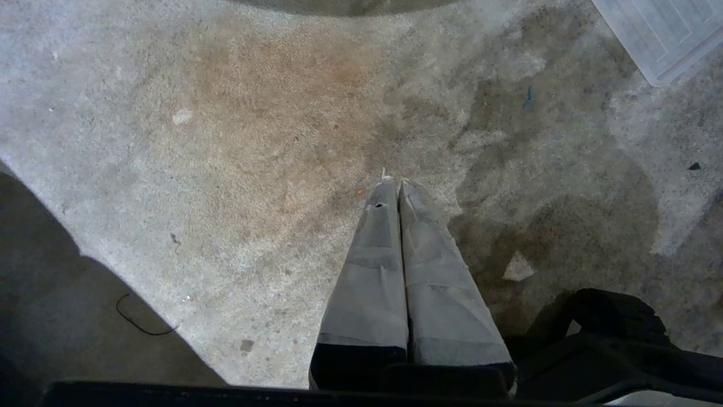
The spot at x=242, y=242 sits 0.520 metres from the camera.
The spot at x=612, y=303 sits 0.448 metres from the camera.
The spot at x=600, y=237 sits 0.511 metres from the camera.
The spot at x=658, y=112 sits 0.473 metres from the camera.
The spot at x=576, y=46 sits 0.458 metres from the camera.
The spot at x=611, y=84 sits 0.466 metres from the camera.
